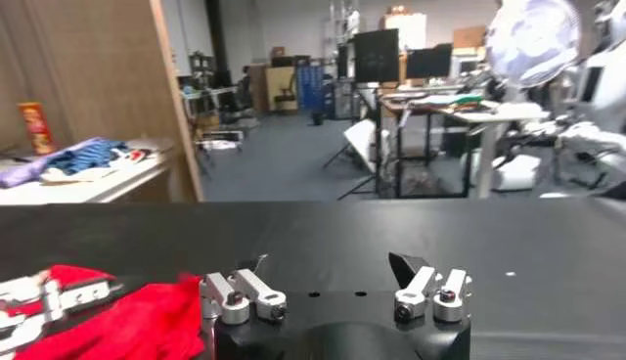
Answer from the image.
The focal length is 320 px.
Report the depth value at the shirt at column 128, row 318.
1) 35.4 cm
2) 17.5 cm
1) 35.4 cm
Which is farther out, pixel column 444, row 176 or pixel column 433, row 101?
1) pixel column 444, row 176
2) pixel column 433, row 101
1) pixel column 444, row 176
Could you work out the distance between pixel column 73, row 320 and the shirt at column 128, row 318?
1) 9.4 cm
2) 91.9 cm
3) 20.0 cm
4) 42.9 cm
1) 9.4 cm
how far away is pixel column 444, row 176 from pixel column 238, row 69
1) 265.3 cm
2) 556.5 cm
2) 556.5 cm
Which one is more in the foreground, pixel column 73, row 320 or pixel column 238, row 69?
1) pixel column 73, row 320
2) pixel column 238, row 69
1) pixel column 73, row 320
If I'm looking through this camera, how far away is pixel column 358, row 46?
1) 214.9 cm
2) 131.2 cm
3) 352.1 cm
1) 214.9 cm
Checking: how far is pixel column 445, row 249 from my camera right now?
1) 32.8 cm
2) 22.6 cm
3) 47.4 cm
3) 47.4 cm
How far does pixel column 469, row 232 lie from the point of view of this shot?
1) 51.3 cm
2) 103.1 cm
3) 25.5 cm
1) 51.3 cm
